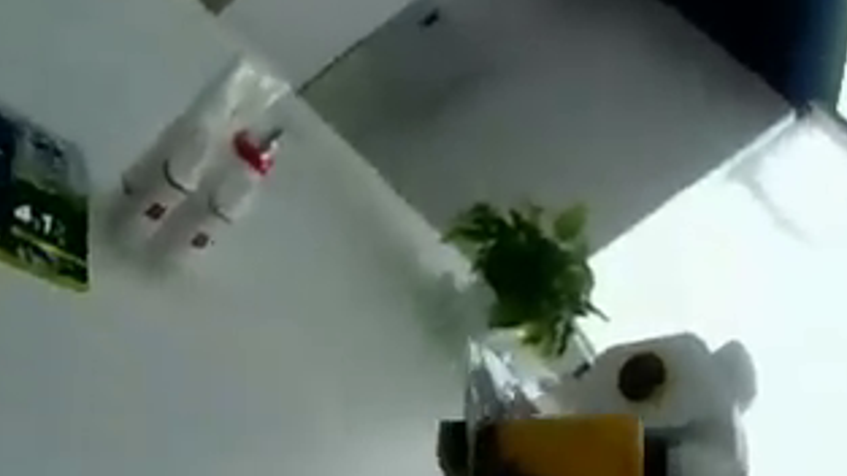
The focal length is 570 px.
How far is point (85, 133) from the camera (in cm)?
42.8
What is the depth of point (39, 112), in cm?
37.2
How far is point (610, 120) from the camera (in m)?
2.919
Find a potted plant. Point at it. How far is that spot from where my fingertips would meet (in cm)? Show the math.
Where the fingertips would meet: at (480, 475), depth ~ 12.4 cm
Potted plant: at (529, 258), depth ~ 121.3 cm
Forward = object depth - fingertip depth = 121.3 - 12.4 = 108.9 cm
Right of the fingertips ~ 8.2 cm
Down from the fingertips ~ -4.3 cm
Total distance = sqrt(forward**2 + right**2 + down**2) = sqrt(108.9**2 + 8.2**2 + (-4.3)**2) = 109.3 cm
